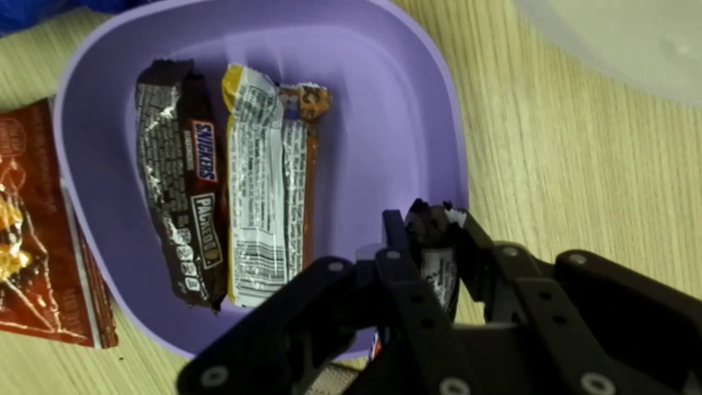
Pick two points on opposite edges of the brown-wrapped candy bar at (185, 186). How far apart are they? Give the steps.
True span ≈ 12.3 cm
Edge pixels: (157, 60), (213, 309)
Apparent span = √((213 − 157)² + (309 − 60)²) = 255 px
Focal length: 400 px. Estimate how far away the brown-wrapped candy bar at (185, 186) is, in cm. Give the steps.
Distance from the camera = focal length × true span ÷ apparent span = 400 × 12.3 ÷ 255 = 19.3 cm
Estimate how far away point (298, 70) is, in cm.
19.5
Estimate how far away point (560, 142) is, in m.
0.21
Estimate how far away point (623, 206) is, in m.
0.22
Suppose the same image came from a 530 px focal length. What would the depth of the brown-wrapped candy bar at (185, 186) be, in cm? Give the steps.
Distance from the camera = focal length × true span ÷ apparent span = 530 × 12.3 ÷ 255 = 25.6 cm
